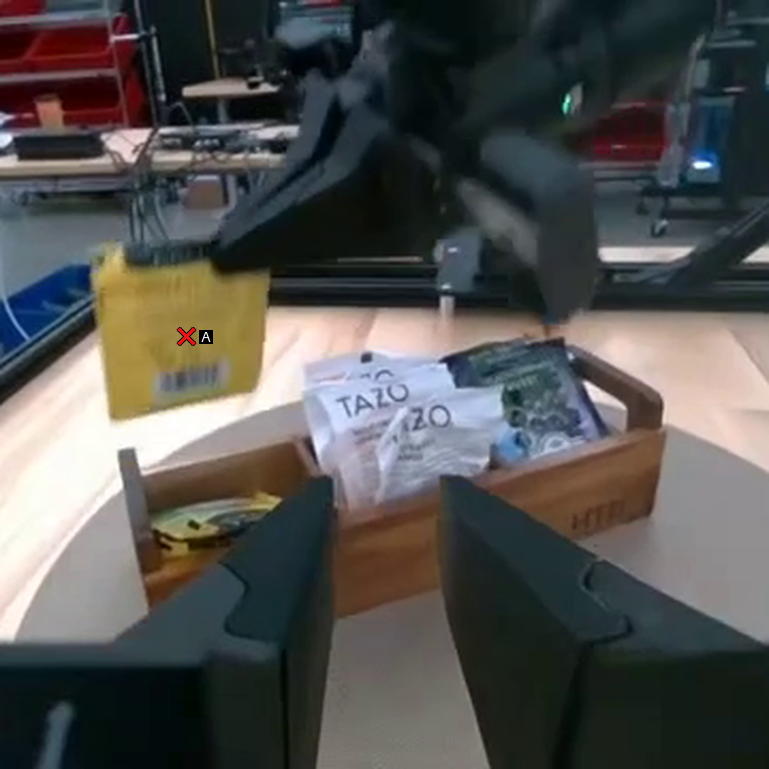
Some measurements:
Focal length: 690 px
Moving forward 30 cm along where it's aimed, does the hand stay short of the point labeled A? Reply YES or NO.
NO

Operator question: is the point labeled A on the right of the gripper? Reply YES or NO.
NO

